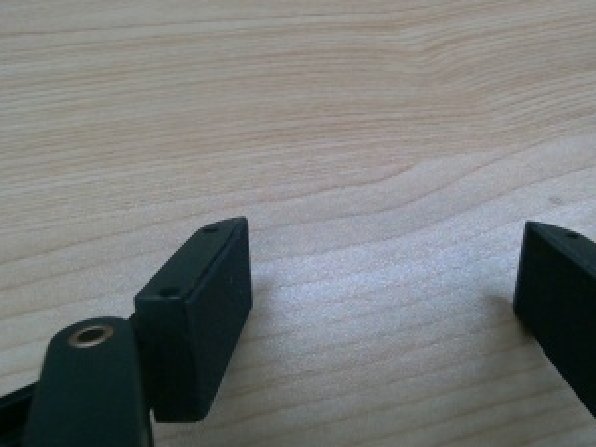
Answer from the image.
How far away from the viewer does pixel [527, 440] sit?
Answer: 8.8 cm
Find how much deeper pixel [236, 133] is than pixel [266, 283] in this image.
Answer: 2.5 cm
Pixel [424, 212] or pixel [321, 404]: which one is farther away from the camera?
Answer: pixel [424, 212]
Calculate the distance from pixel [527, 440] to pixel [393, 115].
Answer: 9.7 cm
